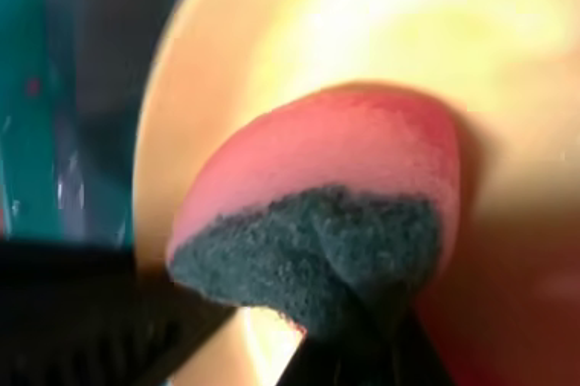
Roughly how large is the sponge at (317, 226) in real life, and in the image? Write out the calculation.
Real size ~ 4.3 cm
Opposite edges: (279, 311), (380, 87)
Size in the image = sqrt((380 - 279)**2 + (311 - 87)**2) = 246 px
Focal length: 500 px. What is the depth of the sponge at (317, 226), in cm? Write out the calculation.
Depth = focal length * real size / size in the image = 500 * 4.3 / 246 = 8.7 cm
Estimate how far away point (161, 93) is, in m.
0.10
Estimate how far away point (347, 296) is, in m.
0.08
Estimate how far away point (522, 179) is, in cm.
8.3
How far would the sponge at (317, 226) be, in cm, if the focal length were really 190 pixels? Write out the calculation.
Depth = focal length * real size / size in the image = 190 * 4.3 / 246 = 3.3 cm
